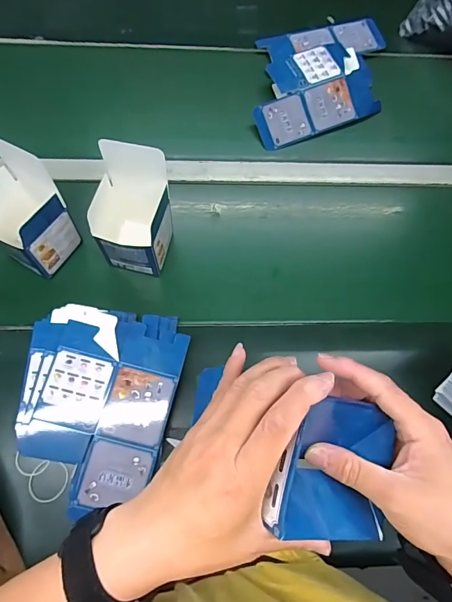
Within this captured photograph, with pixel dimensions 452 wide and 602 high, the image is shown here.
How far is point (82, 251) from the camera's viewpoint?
59.9 cm

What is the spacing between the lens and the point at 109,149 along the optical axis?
47.3 cm

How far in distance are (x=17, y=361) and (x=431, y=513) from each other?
0.523 meters

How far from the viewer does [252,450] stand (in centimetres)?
21.1

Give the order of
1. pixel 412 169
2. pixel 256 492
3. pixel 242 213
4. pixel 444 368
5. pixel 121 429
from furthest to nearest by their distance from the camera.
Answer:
pixel 412 169 > pixel 242 213 > pixel 444 368 > pixel 121 429 > pixel 256 492

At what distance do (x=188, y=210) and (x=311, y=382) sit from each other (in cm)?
47.6

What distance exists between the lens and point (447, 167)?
27.37 inches

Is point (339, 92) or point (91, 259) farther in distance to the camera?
point (339, 92)

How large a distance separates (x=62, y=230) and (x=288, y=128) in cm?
40.9

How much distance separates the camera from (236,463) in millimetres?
211

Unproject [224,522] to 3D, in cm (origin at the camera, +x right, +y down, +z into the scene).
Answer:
(-0.1, 11.6, 20.8)

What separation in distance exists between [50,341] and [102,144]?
9.97 inches

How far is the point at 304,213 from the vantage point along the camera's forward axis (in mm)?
653

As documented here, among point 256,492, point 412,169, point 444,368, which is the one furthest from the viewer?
point 412,169

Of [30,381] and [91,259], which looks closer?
[30,381]

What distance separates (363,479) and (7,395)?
1.575 feet

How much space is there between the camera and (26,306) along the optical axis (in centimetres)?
60.9

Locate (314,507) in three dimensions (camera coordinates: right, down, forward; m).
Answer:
(0.053, 0.124, 0.238)

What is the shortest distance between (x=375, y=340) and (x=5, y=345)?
1.731ft

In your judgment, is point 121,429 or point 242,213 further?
point 242,213

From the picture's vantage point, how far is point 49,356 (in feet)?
1.651

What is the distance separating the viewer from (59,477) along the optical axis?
1.661 feet

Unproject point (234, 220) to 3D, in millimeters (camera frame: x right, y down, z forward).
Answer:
(14, -130, 645)
